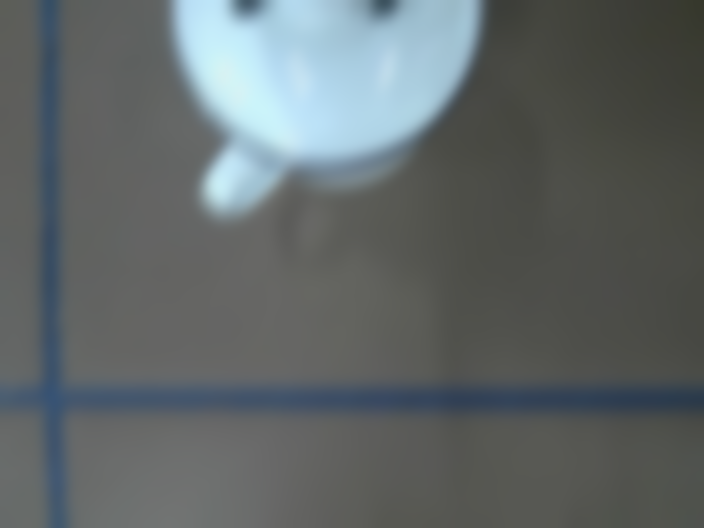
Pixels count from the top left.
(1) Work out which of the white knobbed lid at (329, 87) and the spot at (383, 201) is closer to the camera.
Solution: white knobbed lid at (329, 87)
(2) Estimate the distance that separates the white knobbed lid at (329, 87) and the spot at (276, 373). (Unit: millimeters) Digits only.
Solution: 171
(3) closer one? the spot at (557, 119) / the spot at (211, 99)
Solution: spot at (211, 99)
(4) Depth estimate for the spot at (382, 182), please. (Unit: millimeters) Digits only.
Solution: 283
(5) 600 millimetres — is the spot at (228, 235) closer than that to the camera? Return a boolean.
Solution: True
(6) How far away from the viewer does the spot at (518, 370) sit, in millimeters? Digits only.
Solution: 281
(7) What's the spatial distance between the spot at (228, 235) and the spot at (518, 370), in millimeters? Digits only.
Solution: 177
